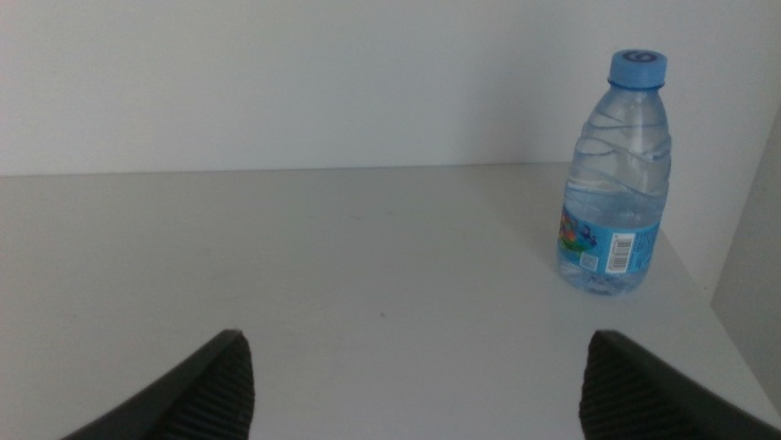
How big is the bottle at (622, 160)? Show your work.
True size ~ 16.6 cm
Opposite edges: (596, 292), (644, 50)
Apparent size = sqrt((644 - 596)**2 + (292 - 50)**2) = 247 px
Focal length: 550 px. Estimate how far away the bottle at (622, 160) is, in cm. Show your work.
Distance = focal length * true size / apparent size = 550 * 16.6 / 247 = 37.0 cm
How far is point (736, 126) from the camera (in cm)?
53.1
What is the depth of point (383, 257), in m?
0.455
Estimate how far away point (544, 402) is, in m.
0.332
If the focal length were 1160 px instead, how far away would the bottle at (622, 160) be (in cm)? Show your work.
Distance = focal length * true size / apparent size = 1160 * 16.6 / 247 = 78.0 cm
